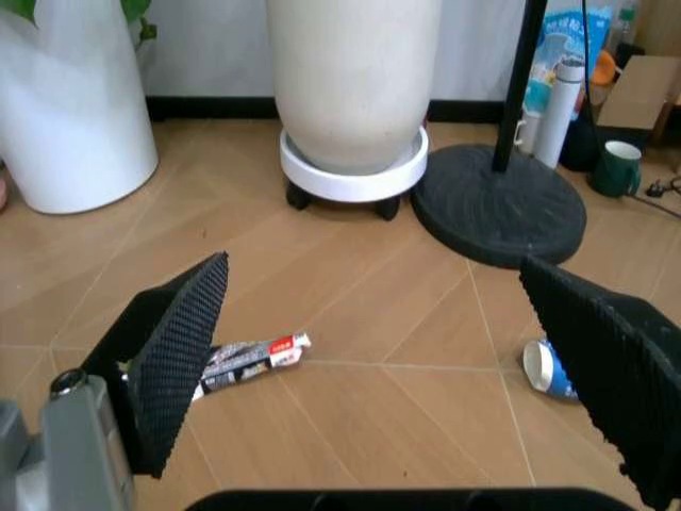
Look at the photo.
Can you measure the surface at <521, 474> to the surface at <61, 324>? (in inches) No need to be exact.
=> 33
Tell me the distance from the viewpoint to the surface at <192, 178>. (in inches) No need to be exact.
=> 40
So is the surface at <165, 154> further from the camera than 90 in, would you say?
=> no
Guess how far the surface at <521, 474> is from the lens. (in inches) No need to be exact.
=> 19
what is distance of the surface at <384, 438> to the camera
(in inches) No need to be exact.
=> 20
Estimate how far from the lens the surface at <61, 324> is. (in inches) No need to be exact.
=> 26
